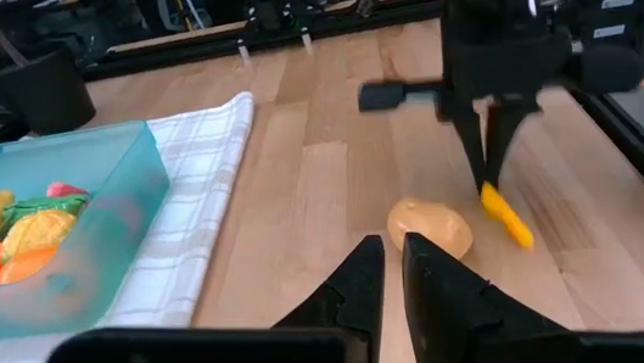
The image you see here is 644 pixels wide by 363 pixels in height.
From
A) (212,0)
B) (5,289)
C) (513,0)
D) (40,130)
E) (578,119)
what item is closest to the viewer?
(513,0)

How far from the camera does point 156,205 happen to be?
37.6 cm

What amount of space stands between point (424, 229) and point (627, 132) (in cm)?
22.2

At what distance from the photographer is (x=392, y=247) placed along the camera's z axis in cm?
28.7

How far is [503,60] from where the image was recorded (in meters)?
0.226

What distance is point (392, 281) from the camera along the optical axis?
0.871ft

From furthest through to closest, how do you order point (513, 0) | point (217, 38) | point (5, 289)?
point (217, 38) → point (5, 289) → point (513, 0)

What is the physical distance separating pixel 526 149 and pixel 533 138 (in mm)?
19

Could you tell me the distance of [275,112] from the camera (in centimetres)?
48.9

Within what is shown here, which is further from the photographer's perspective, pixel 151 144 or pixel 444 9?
pixel 151 144

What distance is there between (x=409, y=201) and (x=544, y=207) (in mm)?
109

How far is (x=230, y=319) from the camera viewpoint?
0.891ft

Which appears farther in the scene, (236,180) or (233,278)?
(236,180)

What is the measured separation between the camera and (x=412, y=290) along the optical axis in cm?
7.9

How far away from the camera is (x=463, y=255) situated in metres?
0.254

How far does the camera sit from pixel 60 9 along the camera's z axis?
1.823m

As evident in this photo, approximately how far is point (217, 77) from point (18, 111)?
10.21 inches

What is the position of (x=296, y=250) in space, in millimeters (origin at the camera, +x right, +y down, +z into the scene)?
(-19, 54, 308)

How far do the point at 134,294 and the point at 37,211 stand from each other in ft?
0.483

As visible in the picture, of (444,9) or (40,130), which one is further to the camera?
(40,130)

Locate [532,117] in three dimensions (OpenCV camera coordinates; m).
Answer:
(0.207, -0.063, 0.373)

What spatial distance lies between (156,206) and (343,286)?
0.340 m

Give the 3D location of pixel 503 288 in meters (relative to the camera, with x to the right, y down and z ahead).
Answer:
(0.116, 0.068, 0.243)
